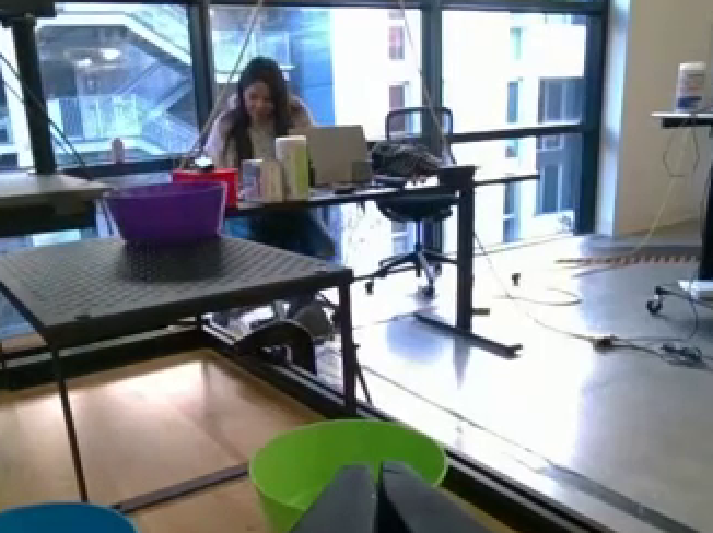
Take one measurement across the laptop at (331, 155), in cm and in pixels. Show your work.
True span ≈ 21.4 cm
Edge pixels: (311, 157), (368, 152)
Span in pixels = √((368 − 311)² + (157 − 152)²) = 57 px
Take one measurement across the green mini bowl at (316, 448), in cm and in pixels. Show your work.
True span ≈ 11.4 cm
Edge pixels: (259, 495), (425, 435)
Span in pixels = √((425 − 259)² + (495 − 435)²) = 177 px
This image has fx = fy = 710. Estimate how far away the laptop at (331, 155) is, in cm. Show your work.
Depth = focal length × true span ÷ span in pixels = 710 × 21.4 ÷ 57 = 266.6 cm
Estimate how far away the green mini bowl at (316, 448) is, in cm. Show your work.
Depth = focal length × true span ÷ span in pixels = 710 × 11.4 ÷ 177 = 45.7 cm
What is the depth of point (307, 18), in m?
3.760
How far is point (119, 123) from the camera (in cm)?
346.4
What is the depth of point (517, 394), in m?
2.932
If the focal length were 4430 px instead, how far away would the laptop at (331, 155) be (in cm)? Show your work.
Depth = focal length × true span ÷ span in pixels = 4430 × 21.4 ÷ 57 = 1663.2 cm
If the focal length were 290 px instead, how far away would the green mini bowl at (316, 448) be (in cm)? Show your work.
Depth = focal length × true span ÷ span in pixels = 290 × 11.4 ÷ 177 = 18.7 cm
